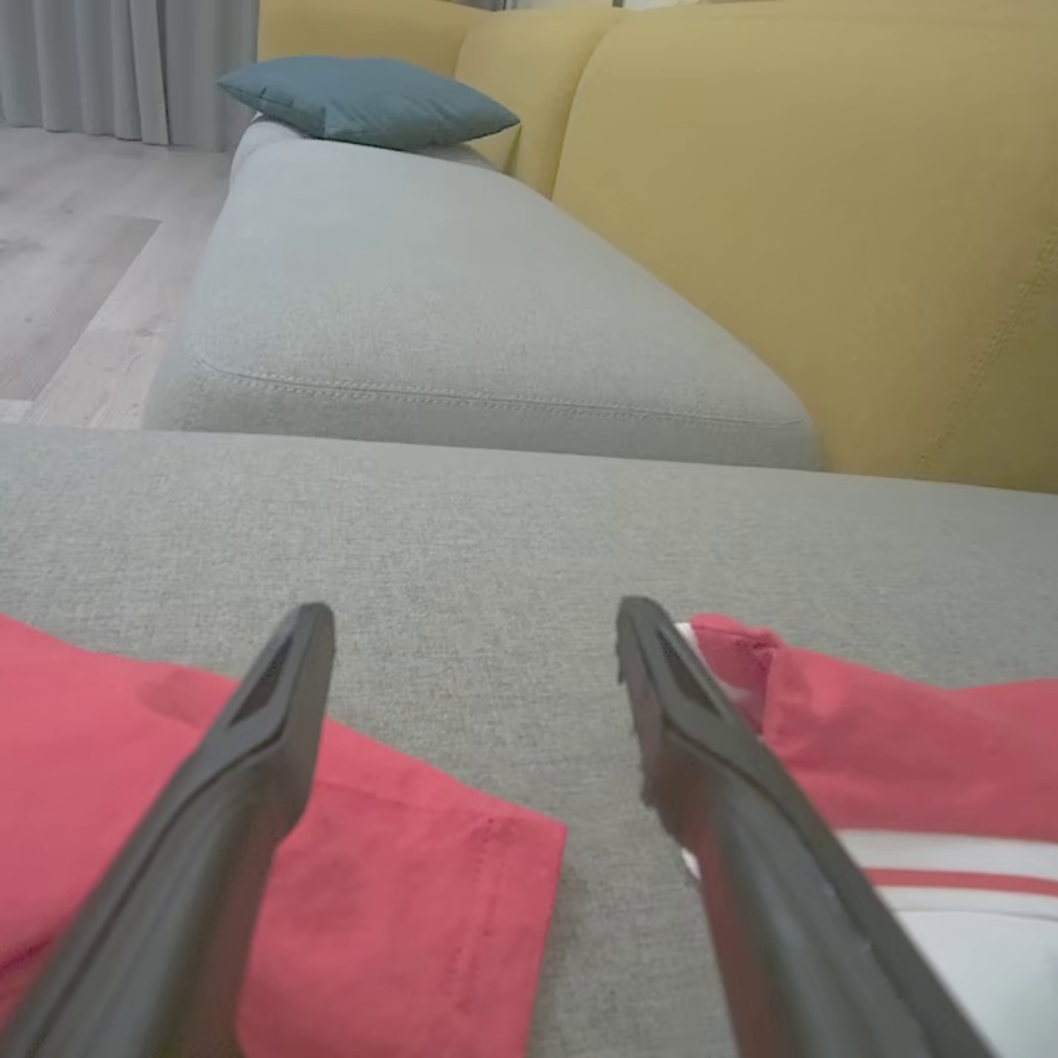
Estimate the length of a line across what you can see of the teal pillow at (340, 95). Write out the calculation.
True size ≈ 65.1 cm
Opposite edges: (221, 79), (518, 121)
Size in the image = √((518 − 221)² + (121 − 79)²) = 300 px
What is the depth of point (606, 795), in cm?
19.0
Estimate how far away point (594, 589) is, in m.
0.265
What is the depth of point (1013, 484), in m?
0.597
